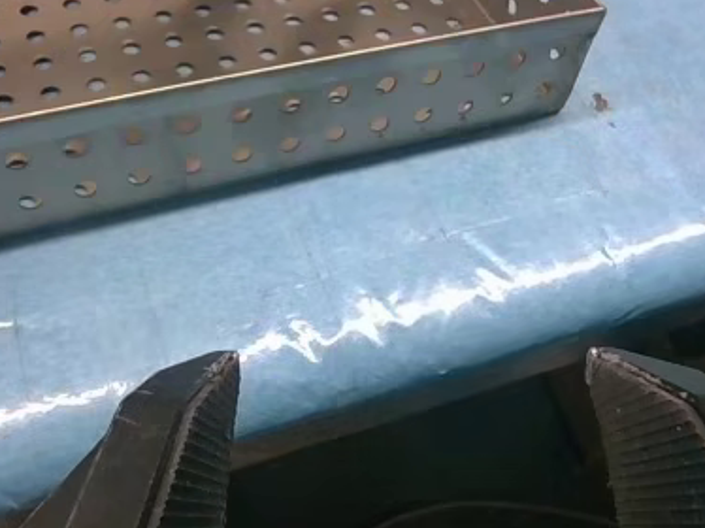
### Identify whichever of the surface at (8, 10) and the table covering at (528, 280) lies farther from the camera. Tell me briefly.
The surface at (8, 10).

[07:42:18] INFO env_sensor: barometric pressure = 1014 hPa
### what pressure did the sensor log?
1014 hPa

### Could you tell me how far apart the table covering at (528, 280) and the surface at (344, 161) really are? Tell me briefly.
They're about 7.1cm apart.

### depth of the surface at (402, 351)
Tell me briefly.
Approximately 21.2cm.

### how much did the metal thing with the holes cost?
i can't tell what it cost from a photo.

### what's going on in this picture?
a metal piece full of round holes sits on a shiny, wrinkled blue surface, with two dark ribbed gripper fingers at the bottom of the view.

